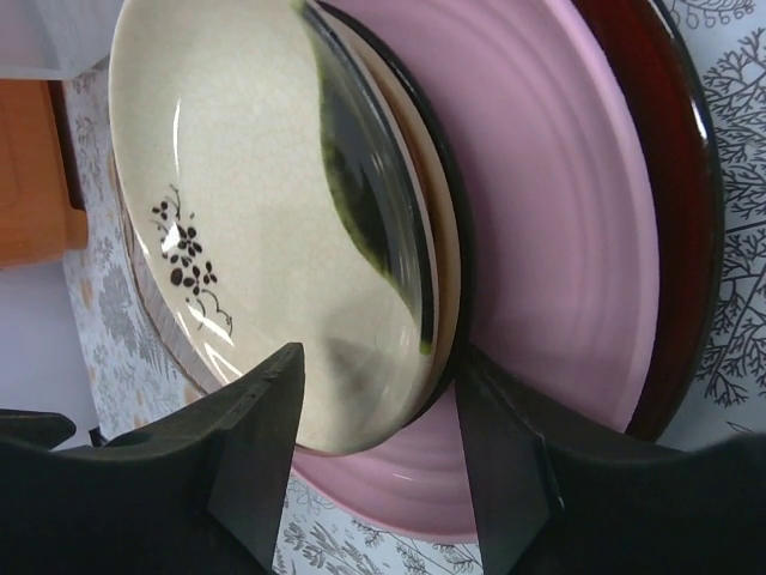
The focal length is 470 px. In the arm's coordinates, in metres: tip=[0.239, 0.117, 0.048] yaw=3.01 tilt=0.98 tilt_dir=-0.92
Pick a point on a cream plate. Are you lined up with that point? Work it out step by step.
Cream plate: pixel (256, 138)
Where the gripper would land if lowered straight down: (379, 353)
Offset right in the image: about -0.044 m
Offset up in the image: about 0.067 m
Image right, in the arm's axes = (cos(yaw), sin(yaw)) = (cos(3.01), sin(3.01)) = (-0.991, 0.131)
Image up, in the arm's axes = (-sin(yaw), cos(yaw)) = (-0.131, -0.991)
Move = offset right * image right + offset up * image up = -0.044 * (-0.991, 0.131) + 0.067 * (-0.131, -0.991) = (0.035, -0.072) m
New position = tip + move = (0.239, 0.117) + (0.035, -0.072) = (0.274, 0.045) m
Length of the move = sqrt(0.035^2 + (-0.072)^2) = 0.080 m
Lined up (within 0.02 m)? 0.080 >= 0.02, so no
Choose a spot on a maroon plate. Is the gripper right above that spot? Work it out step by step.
Maroon plate: pixel (639, 38)
Where the gripper would land if lowered straight down: (379, 353)
Offset right in the image: about 0.062 m
Offset up in the image: about 0.082 m
Image right, in the arm's axes = (cos(yaw), sin(yaw)) = (cos(3.01), sin(3.01)) = (-0.991, 0.131)
Image up, in the arm's axes = (-sin(yaw), cos(yaw)) = (-0.131, -0.991)
Move = offset right * image right + offset up * image up = 0.062 * (-0.991, 0.131) + 0.082 * (-0.131, -0.991) = (-0.072, -0.073) m
New position = tip + move = (0.239, 0.117) + (-0.072, -0.073) = (0.167, 0.044) m
Length of the move = sqrt((-0.072)^2 + (-0.073)^2) = 0.103 m
Lined up (within 0.02 m)? 0.103 >= 0.02, so no
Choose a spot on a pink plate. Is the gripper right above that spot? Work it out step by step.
Pink plate: pixel (515, 72)
Where the gripper would land if lowered straight down: (379, 353)
Offset right in the image: about 0.034 m
Offset up in the image: about 0.079 m
Image right, in the arm's axes = (cos(yaw), sin(yaw)) = (cos(3.01), sin(3.01)) = (-0.991, 0.131)
Image up, in the arm's axes = (-sin(yaw), cos(yaw)) = (-0.131, -0.991)
Move = offset right * image right + offset up * image up = 0.034 * (-0.991, 0.131) + 0.079 * (-0.131, -0.991) = (-0.044, -0.074) m
New position = tip + move = (0.239, 0.117) + (-0.044, -0.074) = (0.195, 0.043) m
Length of the move = sqrt((-0.044)^2 + (-0.074)^2) = 0.086 m
Lined up (within 0.02 m)? 0.086 >= 0.02, so no
